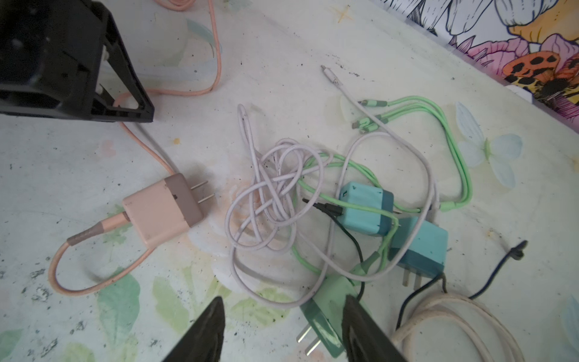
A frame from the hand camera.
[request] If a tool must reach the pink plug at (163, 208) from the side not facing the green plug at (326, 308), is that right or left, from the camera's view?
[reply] left
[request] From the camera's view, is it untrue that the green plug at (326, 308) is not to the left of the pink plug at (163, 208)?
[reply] no
